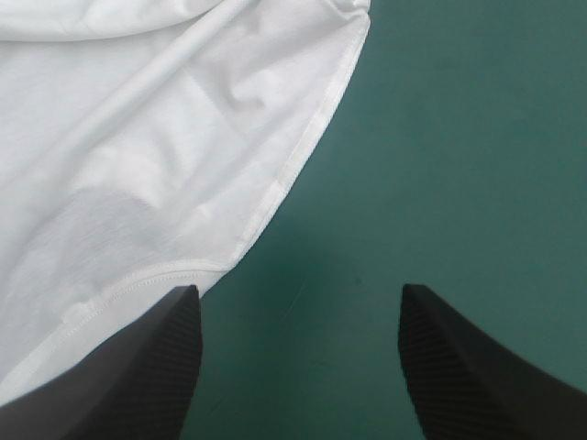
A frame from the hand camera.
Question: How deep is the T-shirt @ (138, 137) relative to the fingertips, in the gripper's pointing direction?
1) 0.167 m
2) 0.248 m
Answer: 1)

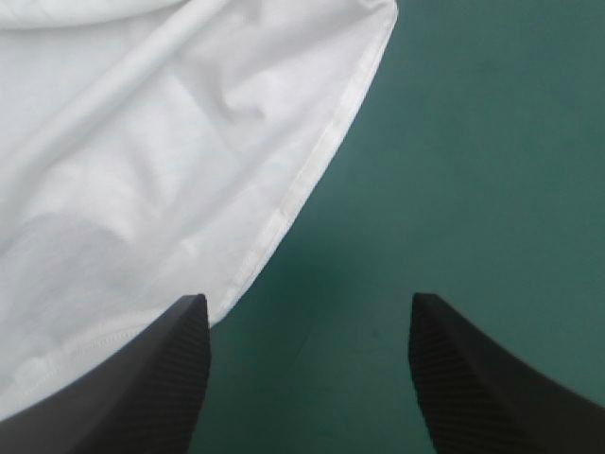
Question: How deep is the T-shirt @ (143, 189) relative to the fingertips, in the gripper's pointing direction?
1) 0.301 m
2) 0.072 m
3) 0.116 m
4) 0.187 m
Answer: 3)

